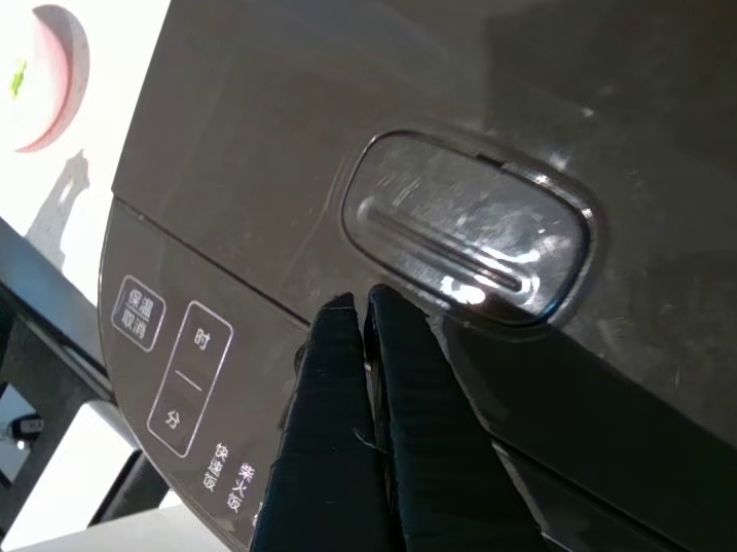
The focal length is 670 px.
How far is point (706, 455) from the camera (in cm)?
12.9
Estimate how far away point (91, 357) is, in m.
0.501
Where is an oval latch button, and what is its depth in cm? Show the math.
Position in the image: (466, 227)
Edge pixels: (432, 292), (495, 165)
Size in pixels = sqrt((495 - 432)^2 + (292 - 165)^2) = 142 px
Physical size: about 3.0 cm
Depth = focal length * physical size / size in pixels = 670 * 3.0 / 142 = 14.2 cm
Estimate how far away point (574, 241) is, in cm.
13.1
